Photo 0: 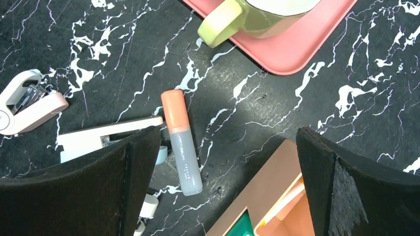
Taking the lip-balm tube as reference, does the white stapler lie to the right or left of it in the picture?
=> Left.
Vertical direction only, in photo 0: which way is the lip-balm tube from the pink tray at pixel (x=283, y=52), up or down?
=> Down.
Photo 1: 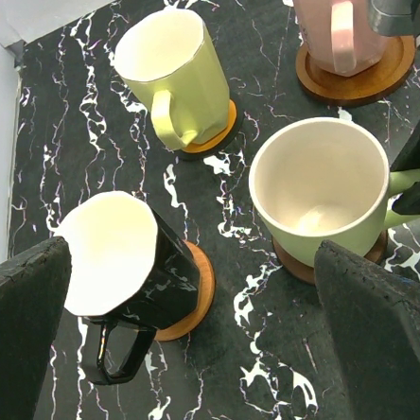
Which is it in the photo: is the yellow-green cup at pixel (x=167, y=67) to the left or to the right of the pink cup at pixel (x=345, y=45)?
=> Left.
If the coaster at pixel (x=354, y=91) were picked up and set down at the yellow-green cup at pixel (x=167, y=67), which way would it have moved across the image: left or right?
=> Left.
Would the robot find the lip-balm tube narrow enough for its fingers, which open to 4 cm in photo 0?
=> Yes.
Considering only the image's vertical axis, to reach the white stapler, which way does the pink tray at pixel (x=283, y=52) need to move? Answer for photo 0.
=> Down.
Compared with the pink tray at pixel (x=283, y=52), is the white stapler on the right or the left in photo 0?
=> Left.
